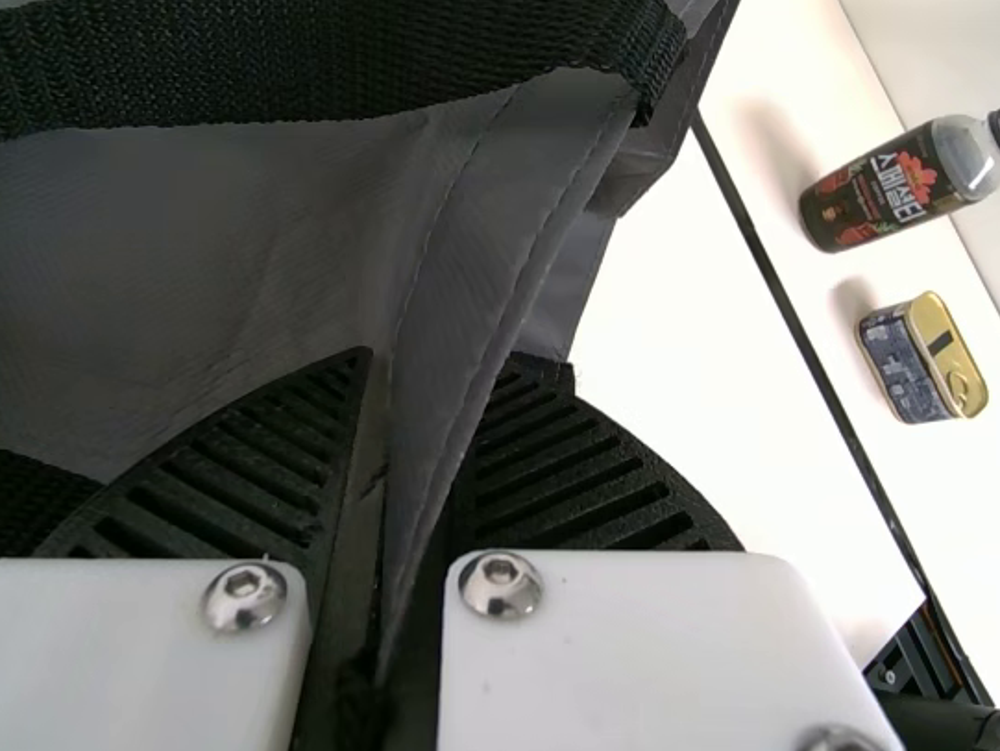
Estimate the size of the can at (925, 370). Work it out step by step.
Real size: about 9.3 cm
Endpoints: (892, 306), (950, 417)
Size in pixels = sqrt((950 - 892)^2 + (417 - 306)^2) = 125 px
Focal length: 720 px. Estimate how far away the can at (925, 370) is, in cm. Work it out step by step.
Depth = focal length * real size / size in pixels = 720 * 9.3 / 125 = 53.6 cm
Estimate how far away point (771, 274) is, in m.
0.551
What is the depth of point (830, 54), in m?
0.692
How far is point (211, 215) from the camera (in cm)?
20.5
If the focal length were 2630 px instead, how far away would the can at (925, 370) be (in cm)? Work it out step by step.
Depth = focal length * real size / size in pixels = 2630 * 9.3 / 125 = 195.7 cm
